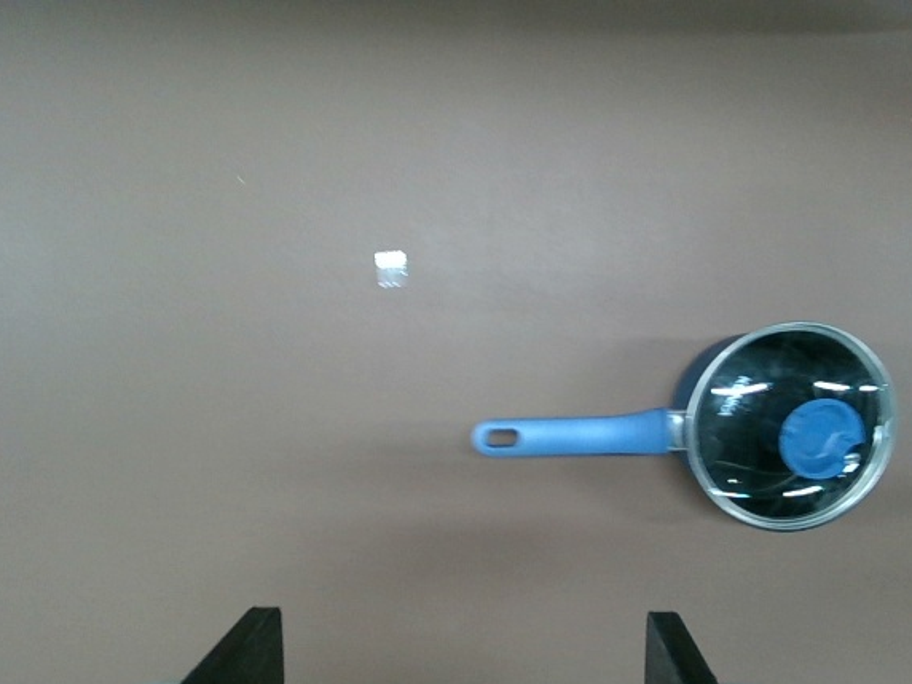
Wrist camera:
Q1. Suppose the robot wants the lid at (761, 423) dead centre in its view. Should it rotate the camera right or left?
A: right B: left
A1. A

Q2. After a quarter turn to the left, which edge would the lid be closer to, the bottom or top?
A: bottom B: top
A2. B

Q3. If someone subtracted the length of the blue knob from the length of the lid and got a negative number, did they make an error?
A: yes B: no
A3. A

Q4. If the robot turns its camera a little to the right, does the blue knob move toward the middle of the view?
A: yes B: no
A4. A

